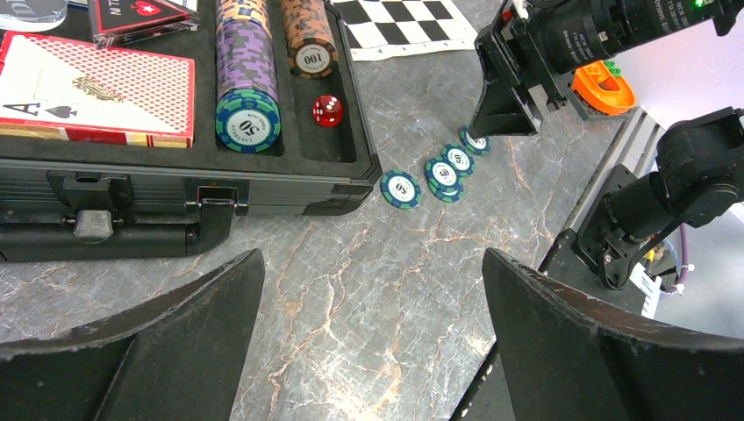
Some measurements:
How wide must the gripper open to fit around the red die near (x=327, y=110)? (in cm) 2.4 cm
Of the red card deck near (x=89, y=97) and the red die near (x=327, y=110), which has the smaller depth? The red card deck
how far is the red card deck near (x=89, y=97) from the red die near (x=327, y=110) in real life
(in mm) 145 mm
